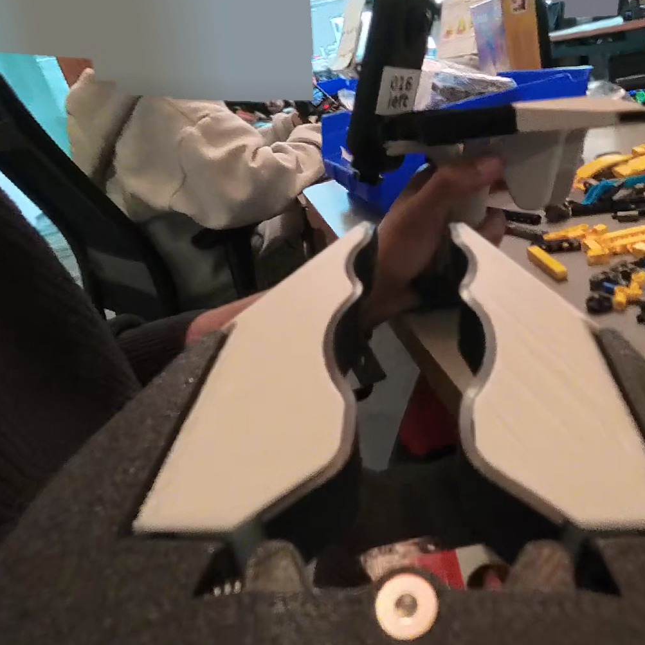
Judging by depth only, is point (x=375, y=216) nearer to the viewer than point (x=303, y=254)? Yes
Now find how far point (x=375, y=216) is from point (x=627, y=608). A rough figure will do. The actual distance between point (x=627, y=608) and point (x=375, y=216) is close to 55 cm.
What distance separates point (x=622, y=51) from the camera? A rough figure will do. The z-distance from the camera to point (x=622, y=51) is 229 cm.
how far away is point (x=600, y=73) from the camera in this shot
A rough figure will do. Judging by eye, point (x=600, y=73) is 309 cm from the camera.
